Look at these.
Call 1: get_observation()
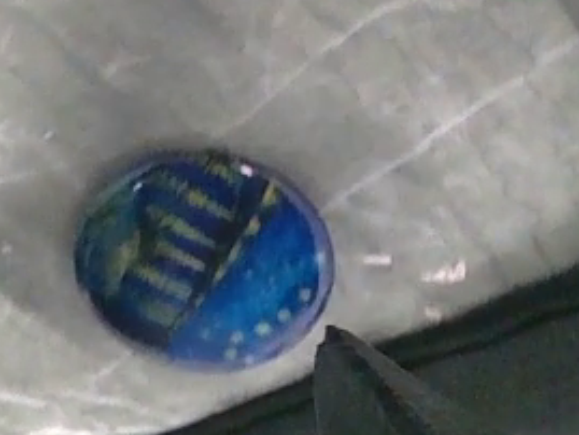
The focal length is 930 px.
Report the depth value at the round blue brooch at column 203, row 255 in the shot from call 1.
15.3cm
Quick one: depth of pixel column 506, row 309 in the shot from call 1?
17.3cm
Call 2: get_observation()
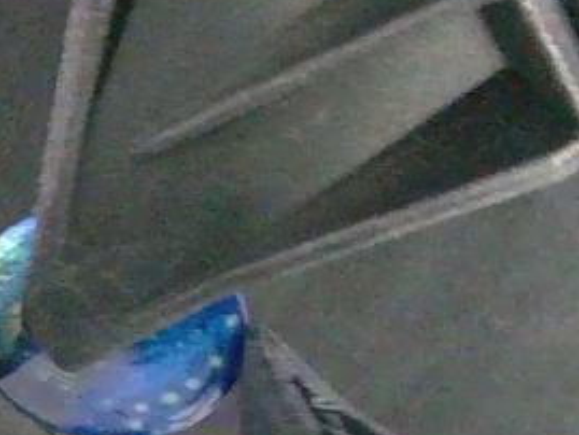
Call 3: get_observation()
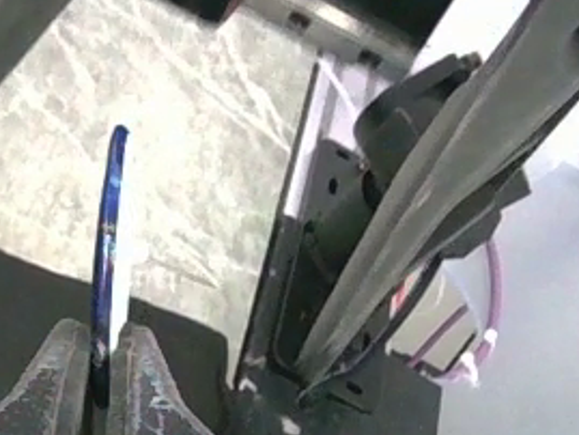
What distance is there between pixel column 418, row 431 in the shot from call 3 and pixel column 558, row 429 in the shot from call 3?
11.8cm
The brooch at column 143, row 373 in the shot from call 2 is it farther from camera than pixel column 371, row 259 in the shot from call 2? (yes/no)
No
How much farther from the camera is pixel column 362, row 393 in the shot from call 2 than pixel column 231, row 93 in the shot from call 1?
8.9cm
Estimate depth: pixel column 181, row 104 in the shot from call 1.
14.3cm
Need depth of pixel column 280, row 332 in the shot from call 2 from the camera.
22.3cm
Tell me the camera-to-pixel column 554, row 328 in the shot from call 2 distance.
24.9cm
